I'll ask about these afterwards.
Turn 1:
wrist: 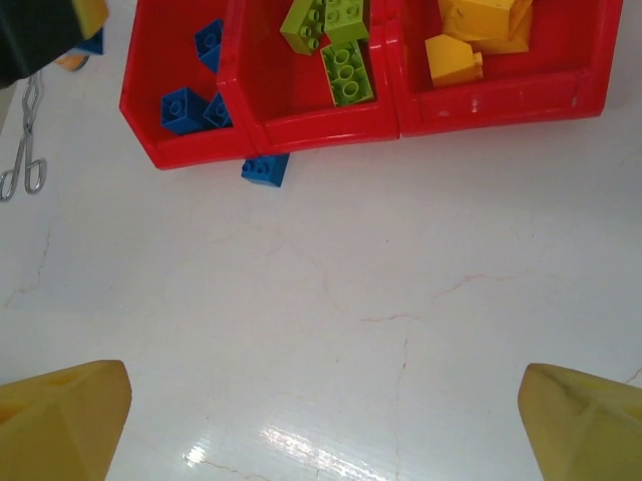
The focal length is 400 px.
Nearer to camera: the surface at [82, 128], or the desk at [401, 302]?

The desk at [401, 302]

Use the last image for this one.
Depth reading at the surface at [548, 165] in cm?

Around 26 cm

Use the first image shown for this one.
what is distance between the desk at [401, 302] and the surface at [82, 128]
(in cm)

Around 46 cm

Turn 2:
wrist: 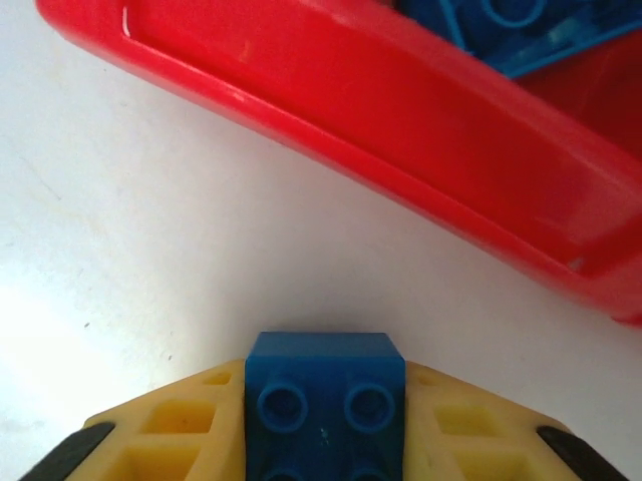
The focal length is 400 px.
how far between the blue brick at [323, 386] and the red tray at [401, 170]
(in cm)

Around 4 cm

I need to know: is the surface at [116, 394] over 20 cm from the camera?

No

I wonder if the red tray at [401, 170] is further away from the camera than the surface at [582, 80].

No

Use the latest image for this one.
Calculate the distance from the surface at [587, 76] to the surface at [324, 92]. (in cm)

Around 8 cm

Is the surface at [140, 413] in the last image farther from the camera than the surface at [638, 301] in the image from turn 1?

No

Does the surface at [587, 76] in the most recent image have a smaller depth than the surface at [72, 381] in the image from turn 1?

No

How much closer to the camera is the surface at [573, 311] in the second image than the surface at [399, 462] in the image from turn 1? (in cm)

16 cm

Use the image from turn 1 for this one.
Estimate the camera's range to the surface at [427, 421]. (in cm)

Around 26 cm

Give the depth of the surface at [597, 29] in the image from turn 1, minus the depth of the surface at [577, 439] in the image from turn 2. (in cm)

14 cm

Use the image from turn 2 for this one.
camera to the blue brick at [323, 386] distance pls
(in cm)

Around 8 cm

